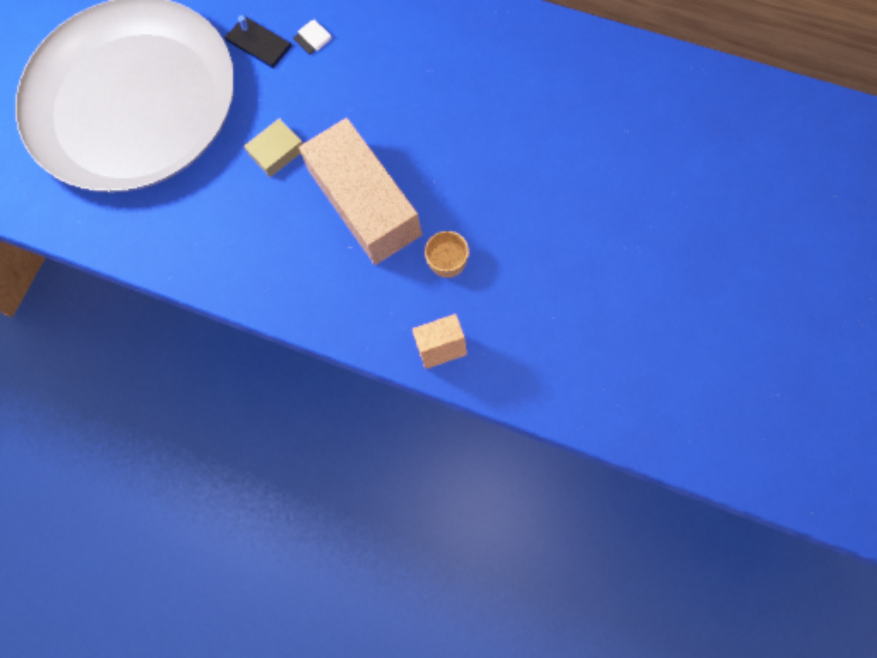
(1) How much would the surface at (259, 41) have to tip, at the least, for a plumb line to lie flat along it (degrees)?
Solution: 90°
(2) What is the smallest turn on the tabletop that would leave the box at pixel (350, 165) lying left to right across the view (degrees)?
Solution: 56°
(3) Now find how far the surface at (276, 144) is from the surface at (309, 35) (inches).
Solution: 6.7 inches
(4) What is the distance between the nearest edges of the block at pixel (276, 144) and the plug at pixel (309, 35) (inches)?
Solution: 4.2 inches
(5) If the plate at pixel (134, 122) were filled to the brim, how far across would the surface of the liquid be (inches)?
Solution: 10.8 inches
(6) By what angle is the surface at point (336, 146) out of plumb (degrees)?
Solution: 90°
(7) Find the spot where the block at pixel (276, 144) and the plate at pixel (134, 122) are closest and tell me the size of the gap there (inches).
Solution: 1.4 inches
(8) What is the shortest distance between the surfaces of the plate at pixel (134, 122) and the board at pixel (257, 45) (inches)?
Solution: 0.7 inches
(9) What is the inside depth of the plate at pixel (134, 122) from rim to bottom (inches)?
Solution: 1.3 inches
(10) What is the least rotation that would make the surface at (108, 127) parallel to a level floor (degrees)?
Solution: 0°
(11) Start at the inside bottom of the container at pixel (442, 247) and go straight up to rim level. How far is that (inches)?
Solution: 1.0 inches
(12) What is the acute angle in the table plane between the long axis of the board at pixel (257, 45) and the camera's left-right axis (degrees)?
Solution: 35°
